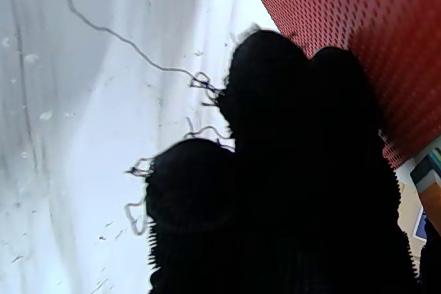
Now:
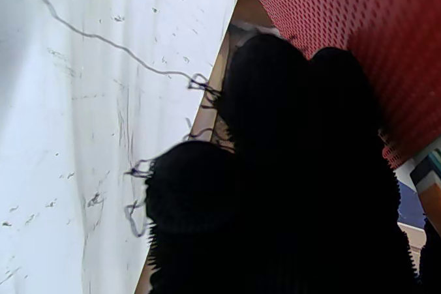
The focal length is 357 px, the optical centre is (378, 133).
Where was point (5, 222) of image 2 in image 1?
[101, 236]
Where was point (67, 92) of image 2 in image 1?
[156, 120]
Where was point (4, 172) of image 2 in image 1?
[104, 191]
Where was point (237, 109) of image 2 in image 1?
on the gripper
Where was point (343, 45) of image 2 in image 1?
on the gripper
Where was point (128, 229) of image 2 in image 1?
hidden
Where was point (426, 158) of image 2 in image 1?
on the gripper
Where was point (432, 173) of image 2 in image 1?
on the gripper
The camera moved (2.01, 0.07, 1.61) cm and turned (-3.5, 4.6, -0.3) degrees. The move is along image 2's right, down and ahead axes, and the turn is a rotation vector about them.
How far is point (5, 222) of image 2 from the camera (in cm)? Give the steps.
Match in image 1: (101, 236)
Lens distortion: too large to triangulate
Depth ≈ 22.0 cm
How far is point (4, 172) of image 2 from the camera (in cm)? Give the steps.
Match in image 1: (104, 191)
Lens distortion: too large to triangulate
Depth ≈ 20.8 cm
